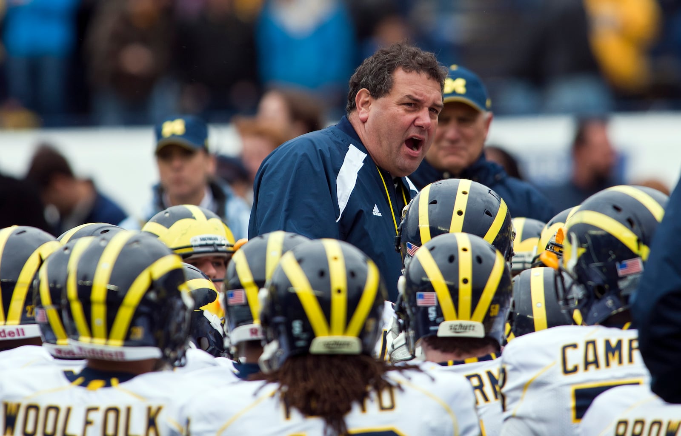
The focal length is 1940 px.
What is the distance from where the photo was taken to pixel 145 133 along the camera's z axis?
84.0 feet

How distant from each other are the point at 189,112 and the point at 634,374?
62.4 feet

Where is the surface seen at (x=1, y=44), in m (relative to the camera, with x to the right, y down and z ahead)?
(-4.90, -2.51, 28.05)

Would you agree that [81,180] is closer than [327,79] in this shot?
Yes

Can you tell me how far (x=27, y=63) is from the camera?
26.7 metres

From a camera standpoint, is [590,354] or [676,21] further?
[676,21]

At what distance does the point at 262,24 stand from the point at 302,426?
20.4 m

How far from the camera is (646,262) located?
634 cm

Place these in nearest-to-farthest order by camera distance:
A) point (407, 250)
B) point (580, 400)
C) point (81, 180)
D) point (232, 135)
point (580, 400) < point (407, 250) < point (81, 180) < point (232, 135)

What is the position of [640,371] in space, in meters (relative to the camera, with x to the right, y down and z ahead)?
(1.11, 0.57, 7.18)

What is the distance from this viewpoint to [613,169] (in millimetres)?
22781

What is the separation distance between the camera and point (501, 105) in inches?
1022

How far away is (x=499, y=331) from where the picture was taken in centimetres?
808

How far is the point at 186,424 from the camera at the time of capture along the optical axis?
6781 mm

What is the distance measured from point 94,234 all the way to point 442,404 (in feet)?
11.3

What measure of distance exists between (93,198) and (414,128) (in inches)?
389

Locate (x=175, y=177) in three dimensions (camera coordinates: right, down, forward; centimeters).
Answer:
(-141, -35, 1661)

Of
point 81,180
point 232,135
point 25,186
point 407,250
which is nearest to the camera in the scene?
point 407,250

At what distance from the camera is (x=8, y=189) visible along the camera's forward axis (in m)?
15.9

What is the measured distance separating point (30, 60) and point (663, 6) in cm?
897

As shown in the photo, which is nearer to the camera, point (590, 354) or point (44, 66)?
point (590, 354)

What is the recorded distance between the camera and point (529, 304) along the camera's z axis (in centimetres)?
920

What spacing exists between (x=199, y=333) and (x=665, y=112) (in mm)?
15756
